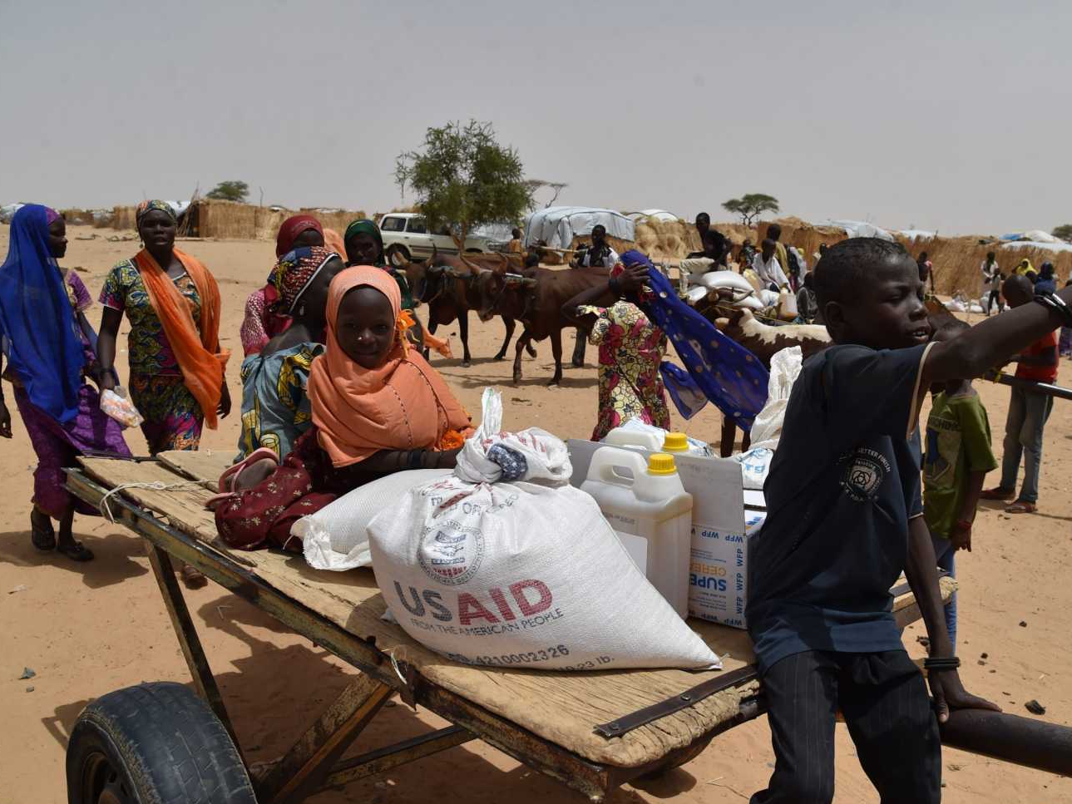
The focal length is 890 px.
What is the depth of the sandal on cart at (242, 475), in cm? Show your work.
Endpoints: (205, 503), (278, 457)
Physical span ≈ 28.5 cm
Apparent span = √((278 - 205)² + (503 - 457)²) = 86 px
Depth = focal length · physical span / apparent span = 890 · 28.5 / 86 = 294.9 cm
